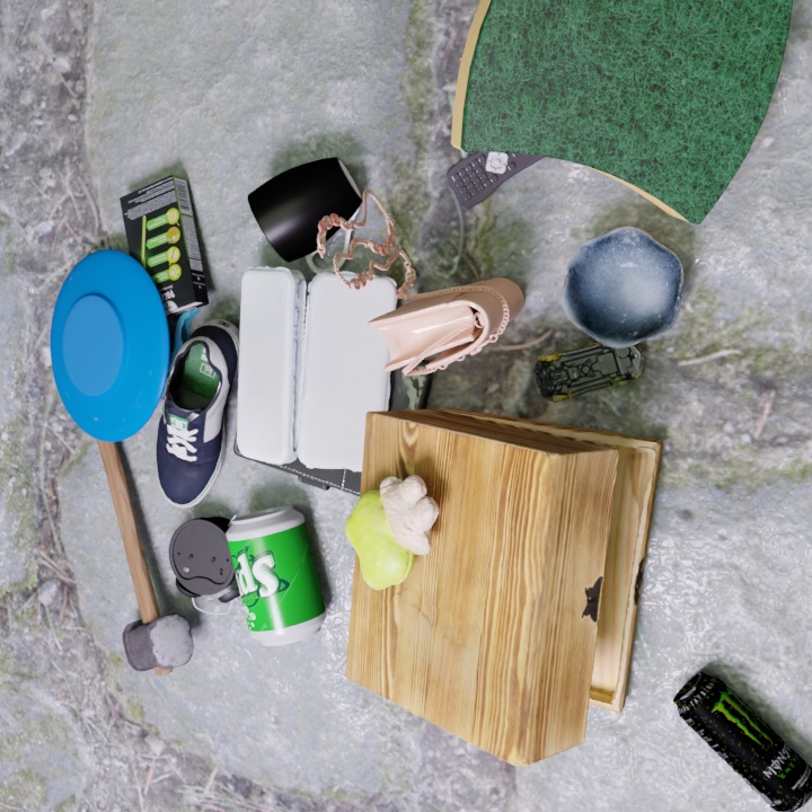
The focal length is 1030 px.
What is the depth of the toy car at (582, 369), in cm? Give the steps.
Endpoints: (536, 382), (642, 354)
Physical size ≈ 10.7 cm
Size in pixels = √((642 - 536)² + (382 - 354)²) = 110 px
Depth = focal length × physical size / size in pixels = 1030 × 10.7 / 110 = 100.2 cm
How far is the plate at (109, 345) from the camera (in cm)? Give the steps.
Endpoints: (109, 249), (109, 441)
Physical size ≈ 22.4 cm
Size in pixels = 441 - 249 = 192 px
Depth = focal length × physical size / size in pixels = 1030 × 22.4 / 192 = 120.2 cm
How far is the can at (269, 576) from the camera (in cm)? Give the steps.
Endpoints: (263, 511), (290, 644)
Physical size ≈ 14.9 cm
Size in pixels = √((290 - 263)² + (644 - 511)²) = 136 px
Depth = focal length × physical size / size in pixels = 1030 × 14.9 / 136 = 112.8 cm
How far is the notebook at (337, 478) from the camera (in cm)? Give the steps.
Endpoints: (291, 475), (432, 376)
Physical size ≈ 18.7 cm
Size in pixels = √((432 - 291)² + (475 - 376)²) = 172 px
Depth = focal length × physical size / size in pixels = 1030 × 18.7 / 172 = 112.0 cm
